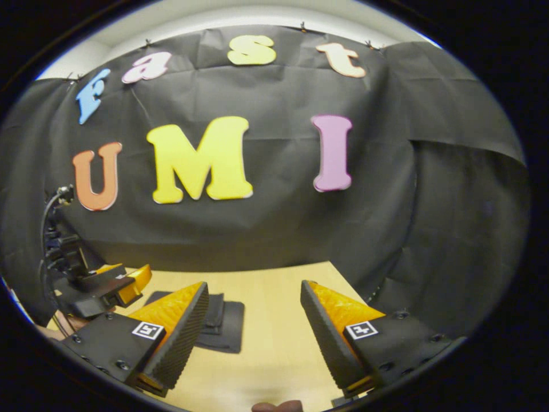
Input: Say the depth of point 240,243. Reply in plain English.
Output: Roughly 63.2 centimeters from the viewpoint.
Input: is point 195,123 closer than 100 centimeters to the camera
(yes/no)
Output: Yes
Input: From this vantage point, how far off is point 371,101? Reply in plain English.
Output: Somewhere near 57.3 centimeters.
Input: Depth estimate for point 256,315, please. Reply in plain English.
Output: About 45.0 centimeters from the camera.
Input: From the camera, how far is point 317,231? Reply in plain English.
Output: About 69.3 centimeters from the camera.
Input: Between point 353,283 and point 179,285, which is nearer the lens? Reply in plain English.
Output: That would be point 179,285.
